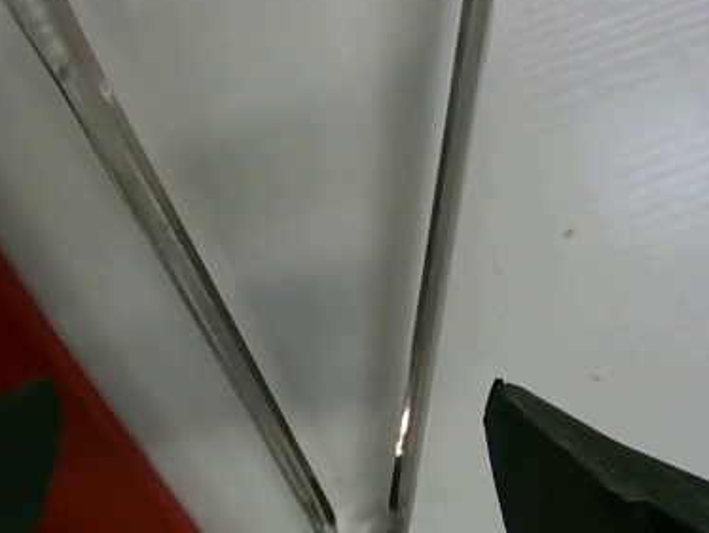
Please identify which of the point at (565, 406) and the point at (545, 150) is nearest the camera. Tell me briefly. Answer: That's the point at (545, 150).
I'd like to know the distance between the point at (565, 406) and the point at (545, 150). [centimetres] Tell me briefly. Answer: 8.3 cm or so.
Work out how far the point at (689, 313) is from the camera's viewpoint. [centimetres] Tell me briefly. Answer: Approximately 21.7 cm.
The point at (427, 162): less than 13 cm from camera? Answer: no
